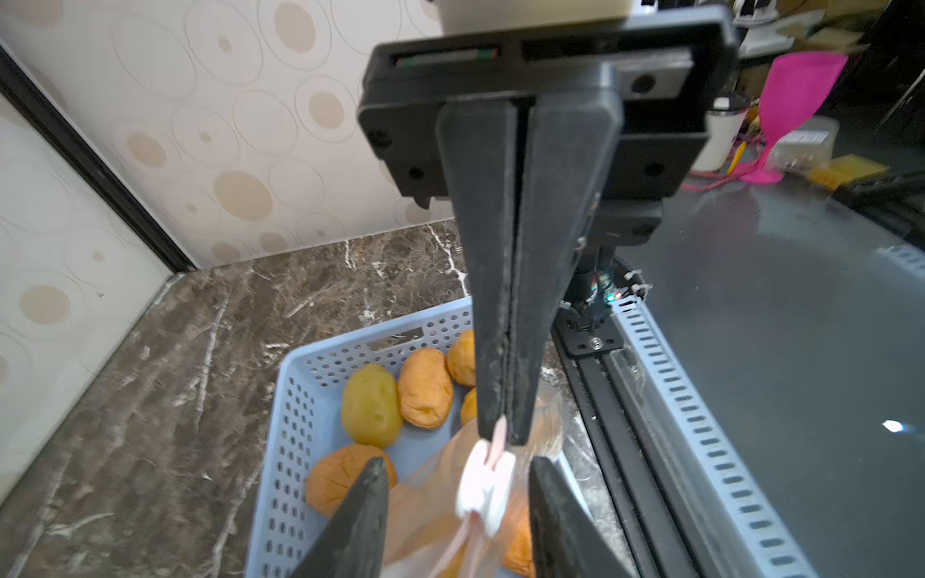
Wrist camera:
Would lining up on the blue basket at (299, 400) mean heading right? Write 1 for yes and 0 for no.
0
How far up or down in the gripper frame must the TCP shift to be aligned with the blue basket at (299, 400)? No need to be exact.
Shift 19 cm down.
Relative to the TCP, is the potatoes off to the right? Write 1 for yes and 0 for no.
0
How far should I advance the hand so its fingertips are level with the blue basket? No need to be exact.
21 cm along the approach axis.
